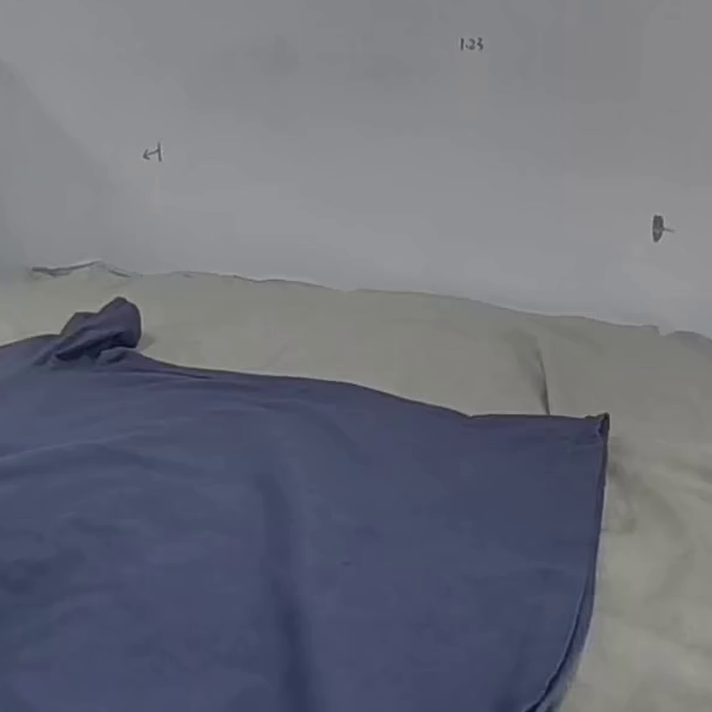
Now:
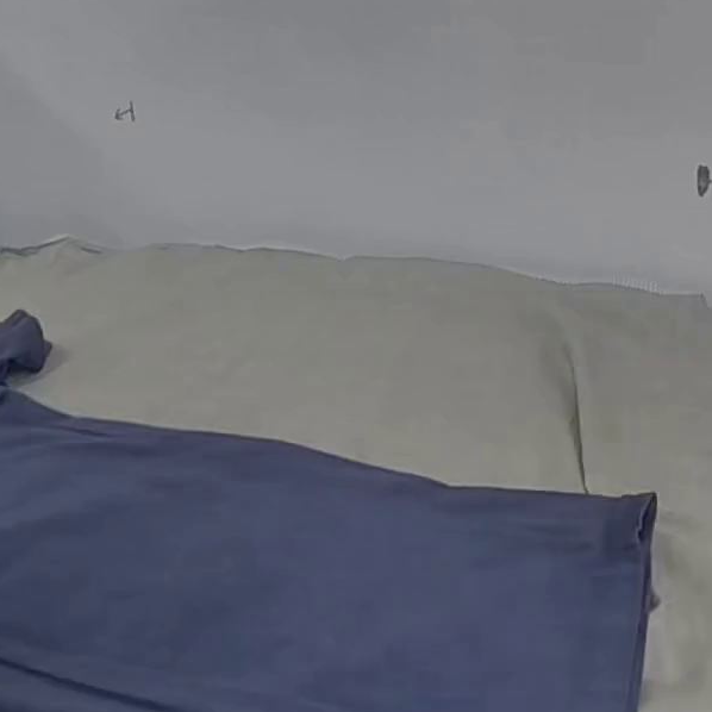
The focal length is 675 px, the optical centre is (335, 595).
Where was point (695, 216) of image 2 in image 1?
[648, 257]
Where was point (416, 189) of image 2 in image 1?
[410, 233]
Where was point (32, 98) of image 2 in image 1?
[66, 133]
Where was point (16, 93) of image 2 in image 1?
[50, 127]
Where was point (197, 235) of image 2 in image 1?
[212, 266]
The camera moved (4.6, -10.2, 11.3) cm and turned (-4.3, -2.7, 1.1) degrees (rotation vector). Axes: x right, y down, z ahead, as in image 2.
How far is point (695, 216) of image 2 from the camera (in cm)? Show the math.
Match in image 1: (648, 257)
Lens distortion: too large to triangulate
Depth: about 77.0 cm
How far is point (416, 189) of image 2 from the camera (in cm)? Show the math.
Match in image 1: (410, 233)
Lens distortion: too large to triangulate
Depth: about 91.3 cm
